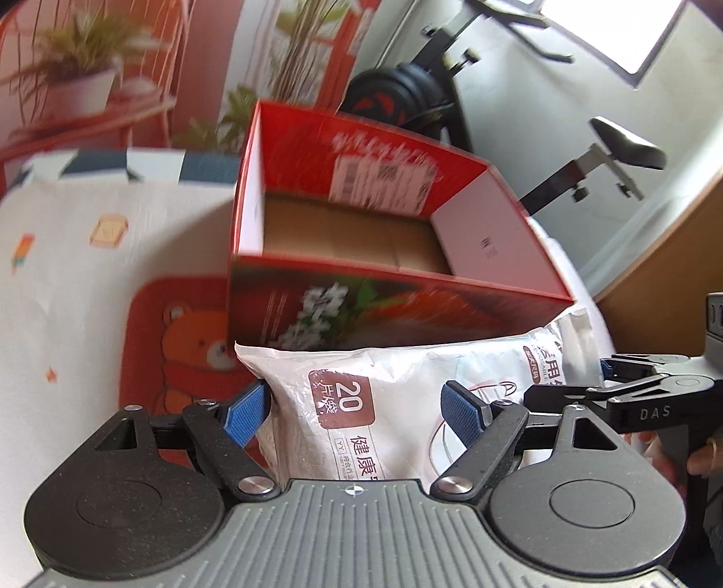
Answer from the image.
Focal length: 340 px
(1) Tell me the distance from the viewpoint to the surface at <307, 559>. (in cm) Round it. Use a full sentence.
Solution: From the lens, the surface at <307, 559> is about 4 cm away.
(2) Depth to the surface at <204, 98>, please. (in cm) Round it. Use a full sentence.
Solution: From where the picture was taken, the surface at <204, 98> is about 60 cm away.
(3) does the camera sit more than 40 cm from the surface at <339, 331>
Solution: No.
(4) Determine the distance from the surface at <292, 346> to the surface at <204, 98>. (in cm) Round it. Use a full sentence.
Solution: In the real scene, the surface at <292, 346> and the surface at <204, 98> are separated by 67 cm, point to point.
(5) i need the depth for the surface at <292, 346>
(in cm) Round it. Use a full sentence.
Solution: The range from the camera to the surface at <292, 346> is 24 cm.
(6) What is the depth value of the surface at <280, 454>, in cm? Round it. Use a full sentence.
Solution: From where the picture was taken, the surface at <280, 454> is about 14 cm away.
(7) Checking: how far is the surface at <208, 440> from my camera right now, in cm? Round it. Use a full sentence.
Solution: The surface at <208, 440> sits 7 cm from the camera.
